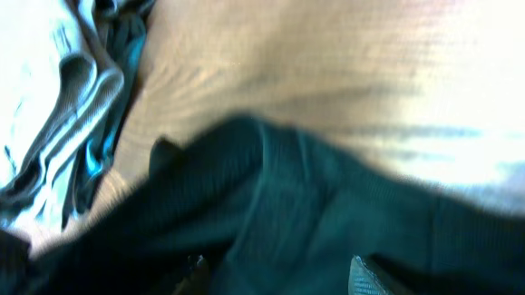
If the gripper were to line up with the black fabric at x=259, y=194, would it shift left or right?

left

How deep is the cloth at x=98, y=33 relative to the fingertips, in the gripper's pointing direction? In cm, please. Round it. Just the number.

26

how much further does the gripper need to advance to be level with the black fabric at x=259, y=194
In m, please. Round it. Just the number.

0.07

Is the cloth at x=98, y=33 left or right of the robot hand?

left

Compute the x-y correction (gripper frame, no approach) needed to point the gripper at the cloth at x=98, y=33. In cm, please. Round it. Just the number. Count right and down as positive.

[-19, -7]

